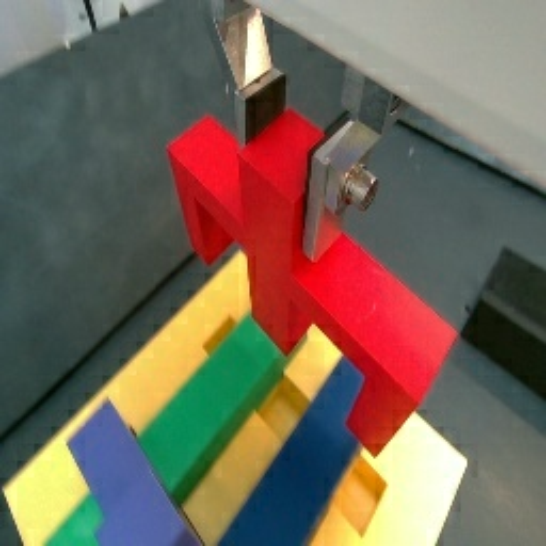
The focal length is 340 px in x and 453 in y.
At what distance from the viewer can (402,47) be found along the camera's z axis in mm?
64

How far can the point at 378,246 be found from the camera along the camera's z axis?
0.410 meters

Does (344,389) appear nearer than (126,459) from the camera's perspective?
No

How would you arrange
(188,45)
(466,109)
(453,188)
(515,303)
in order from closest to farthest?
1. (466,109)
2. (515,303)
3. (188,45)
4. (453,188)

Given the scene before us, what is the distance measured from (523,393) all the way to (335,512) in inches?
8.67

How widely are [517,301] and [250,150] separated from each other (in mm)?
351

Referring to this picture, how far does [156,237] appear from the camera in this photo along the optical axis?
0.378 meters

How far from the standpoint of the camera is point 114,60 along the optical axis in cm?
35.9

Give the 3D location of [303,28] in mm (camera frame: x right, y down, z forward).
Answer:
(9, -44, 79)

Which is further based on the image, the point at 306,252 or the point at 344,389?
the point at 344,389

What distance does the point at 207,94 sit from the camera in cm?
41.8

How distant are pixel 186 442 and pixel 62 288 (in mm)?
198

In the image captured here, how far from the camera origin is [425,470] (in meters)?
0.229

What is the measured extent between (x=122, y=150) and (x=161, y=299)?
12.9 cm

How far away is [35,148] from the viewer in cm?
31.9

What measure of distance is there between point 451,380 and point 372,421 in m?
0.211

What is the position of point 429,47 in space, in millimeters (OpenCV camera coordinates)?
(30, -31, 60)

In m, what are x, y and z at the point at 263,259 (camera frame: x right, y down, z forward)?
(-0.002, -0.006, 0.159)

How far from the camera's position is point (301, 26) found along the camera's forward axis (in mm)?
79

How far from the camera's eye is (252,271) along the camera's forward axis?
0.175m

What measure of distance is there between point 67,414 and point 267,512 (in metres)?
0.223

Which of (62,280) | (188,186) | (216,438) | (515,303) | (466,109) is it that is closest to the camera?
(466,109)

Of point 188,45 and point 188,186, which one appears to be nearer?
point 188,186
